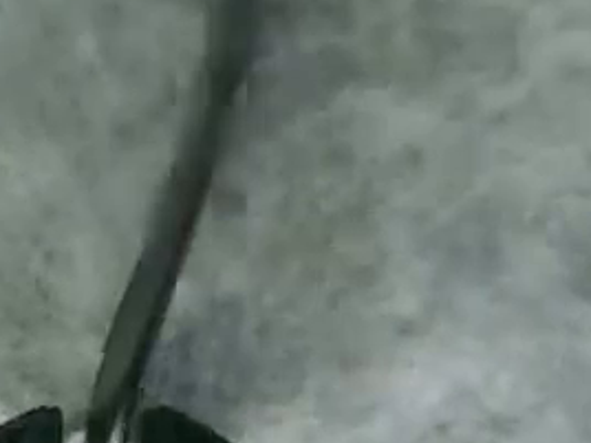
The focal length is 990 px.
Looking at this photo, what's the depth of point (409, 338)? Close to 11.8 centimeters.
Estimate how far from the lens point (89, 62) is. Point (89, 62) sits about 10.6 centimeters away.
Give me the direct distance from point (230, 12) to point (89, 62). Estimated: 1.6 centimeters.
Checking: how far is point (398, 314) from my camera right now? 11.7 centimeters.
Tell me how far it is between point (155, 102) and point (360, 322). Around 3.5 centimeters.
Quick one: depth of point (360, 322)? Maybe 11.8 centimeters.
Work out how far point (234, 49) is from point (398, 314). Estimated: 3.6 centimeters.
